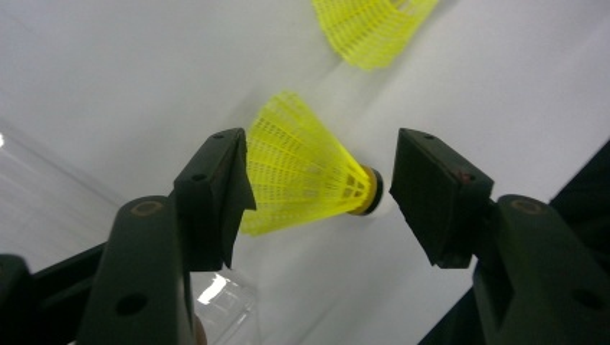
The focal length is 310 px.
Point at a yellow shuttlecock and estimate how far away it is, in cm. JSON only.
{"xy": [312, 183], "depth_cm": 15.5}
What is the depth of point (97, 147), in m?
0.15
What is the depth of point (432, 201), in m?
0.09
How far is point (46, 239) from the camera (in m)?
0.15
